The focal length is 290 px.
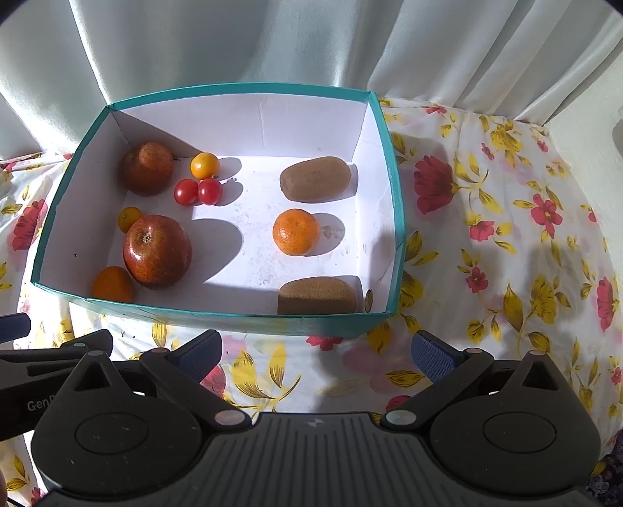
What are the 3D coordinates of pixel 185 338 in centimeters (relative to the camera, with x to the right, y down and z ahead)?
(-12.5, 7.2, 25.4)

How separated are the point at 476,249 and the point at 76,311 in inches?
18.68

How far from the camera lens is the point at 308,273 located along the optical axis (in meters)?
0.283

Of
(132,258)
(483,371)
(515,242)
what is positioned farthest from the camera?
(515,242)

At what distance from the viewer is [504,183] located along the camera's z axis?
1.117 feet

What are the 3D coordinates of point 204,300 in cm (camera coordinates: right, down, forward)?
(-10.8, 3.6, 26.7)

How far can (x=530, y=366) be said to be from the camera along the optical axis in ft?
0.219

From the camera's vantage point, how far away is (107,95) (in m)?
0.238

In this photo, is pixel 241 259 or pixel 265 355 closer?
pixel 265 355

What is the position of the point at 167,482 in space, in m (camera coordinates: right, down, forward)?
(-0.025, 0.037, 0.034)

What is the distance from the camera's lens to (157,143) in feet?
0.890

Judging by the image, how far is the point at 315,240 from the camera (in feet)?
0.888

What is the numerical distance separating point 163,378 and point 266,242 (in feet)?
0.753

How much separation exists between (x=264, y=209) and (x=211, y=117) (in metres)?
0.117

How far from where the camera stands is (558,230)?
1.070 feet

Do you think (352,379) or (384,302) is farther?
(352,379)

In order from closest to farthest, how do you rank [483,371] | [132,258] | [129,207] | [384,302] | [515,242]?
[483,371] < [384,302] < [132,258] < [129,207] < [515,242]

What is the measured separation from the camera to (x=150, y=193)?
293 mm

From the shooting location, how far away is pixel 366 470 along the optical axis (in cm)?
4.1

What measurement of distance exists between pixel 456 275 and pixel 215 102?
1.016 ft

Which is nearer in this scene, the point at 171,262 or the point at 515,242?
the point at 171,262

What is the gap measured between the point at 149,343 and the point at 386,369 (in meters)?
0.234

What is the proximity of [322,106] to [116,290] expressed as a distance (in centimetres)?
27.0
